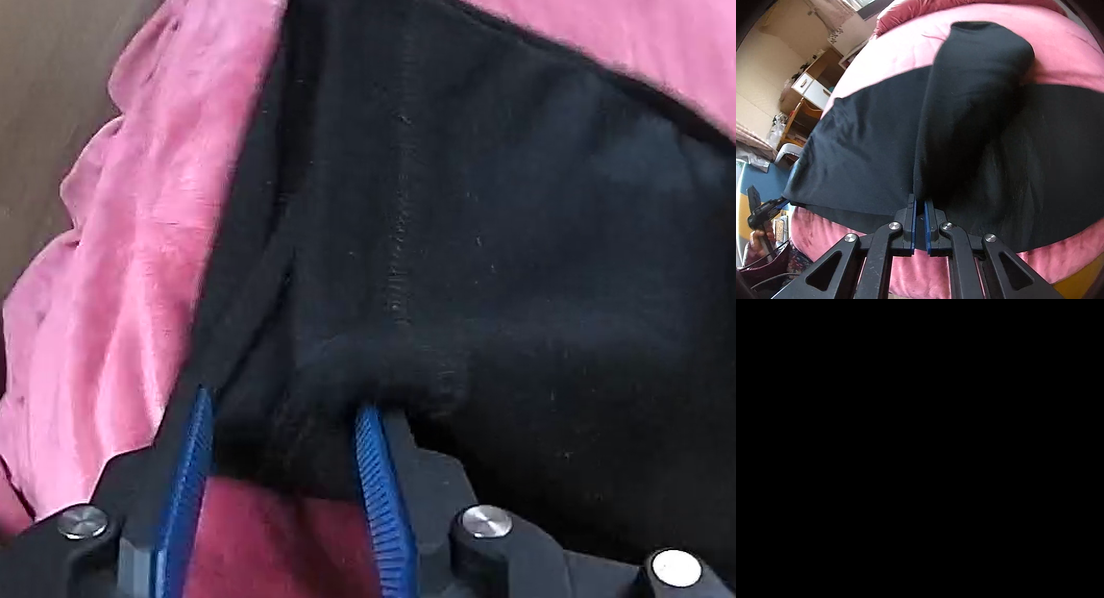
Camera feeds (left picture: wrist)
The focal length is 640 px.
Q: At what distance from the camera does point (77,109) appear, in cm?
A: Somewhere near 61.8 centimetres.
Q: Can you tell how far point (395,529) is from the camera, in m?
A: About 0.085 metres.
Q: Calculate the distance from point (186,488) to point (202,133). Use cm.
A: approx 13.5 centimetres
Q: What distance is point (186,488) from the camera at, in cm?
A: It's 9.1 centimetres away.
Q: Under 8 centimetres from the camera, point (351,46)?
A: No
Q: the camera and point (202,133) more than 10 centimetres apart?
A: Yes
